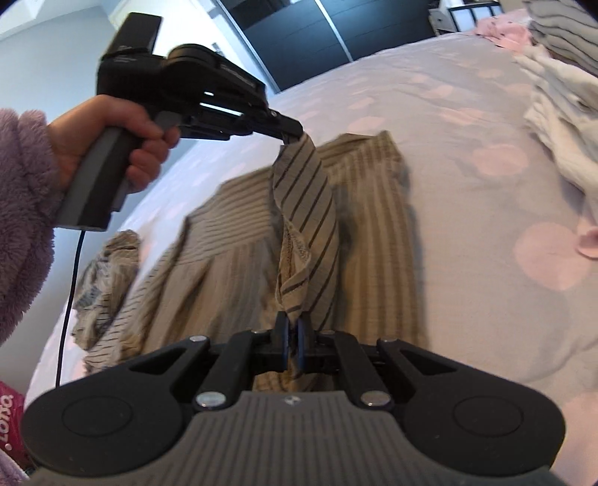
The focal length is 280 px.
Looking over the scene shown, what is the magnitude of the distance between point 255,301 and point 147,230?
57.8cm

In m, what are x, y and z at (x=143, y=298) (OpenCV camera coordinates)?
(-0.218, 0.070, 0.363)

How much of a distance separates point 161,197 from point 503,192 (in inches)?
38.67

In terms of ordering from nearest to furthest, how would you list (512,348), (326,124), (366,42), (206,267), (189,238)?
(512,348) < (206,267) < (189,238) < (326,124) < (366,42)

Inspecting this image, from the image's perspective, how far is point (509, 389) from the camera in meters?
0.047

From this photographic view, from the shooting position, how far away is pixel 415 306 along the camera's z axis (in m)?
0.170

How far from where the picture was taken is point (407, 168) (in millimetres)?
312

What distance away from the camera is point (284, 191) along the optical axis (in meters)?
0.226

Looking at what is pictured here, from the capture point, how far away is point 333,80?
95.1cm

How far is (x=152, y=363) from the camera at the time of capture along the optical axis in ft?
0.218

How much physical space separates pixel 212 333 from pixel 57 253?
172.0 cm

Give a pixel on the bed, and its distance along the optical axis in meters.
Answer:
(467, 112), 0.332 meters

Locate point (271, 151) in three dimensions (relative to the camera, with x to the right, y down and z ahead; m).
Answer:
(-0.050, -0.225, 0.611)

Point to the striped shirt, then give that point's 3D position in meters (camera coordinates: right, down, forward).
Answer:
[374, 232], at (0.062, -0.014, 0.210)

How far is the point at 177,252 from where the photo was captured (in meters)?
0.427

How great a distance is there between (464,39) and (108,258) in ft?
4.416

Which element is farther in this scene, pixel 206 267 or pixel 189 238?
pixel 189 238

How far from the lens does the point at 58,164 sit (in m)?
0.133

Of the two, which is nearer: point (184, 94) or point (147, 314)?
point (184, 94)
